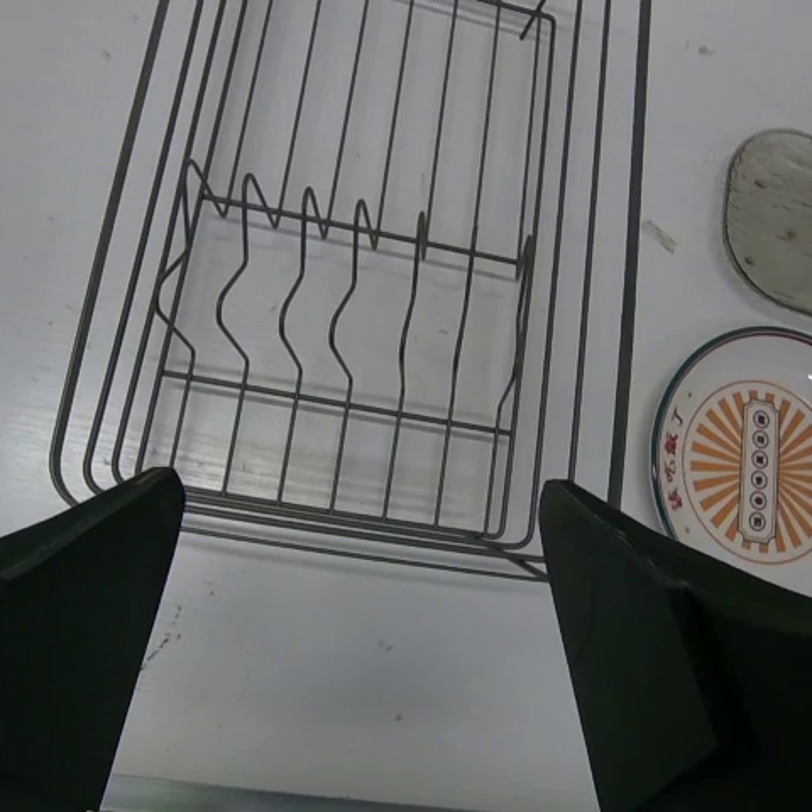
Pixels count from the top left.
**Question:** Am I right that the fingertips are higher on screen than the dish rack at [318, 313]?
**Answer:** No.

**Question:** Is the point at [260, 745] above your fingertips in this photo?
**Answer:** No.

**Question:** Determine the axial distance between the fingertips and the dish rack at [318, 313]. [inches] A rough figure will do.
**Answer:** That'd be 9 inches.

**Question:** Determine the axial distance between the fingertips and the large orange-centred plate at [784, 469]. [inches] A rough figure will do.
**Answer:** That'd be 7 inches.

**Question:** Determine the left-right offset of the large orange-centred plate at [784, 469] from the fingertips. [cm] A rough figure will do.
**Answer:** It's 28 centimetres right.

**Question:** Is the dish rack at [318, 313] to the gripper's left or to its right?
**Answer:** It's left for the dish rack at [318, 313].

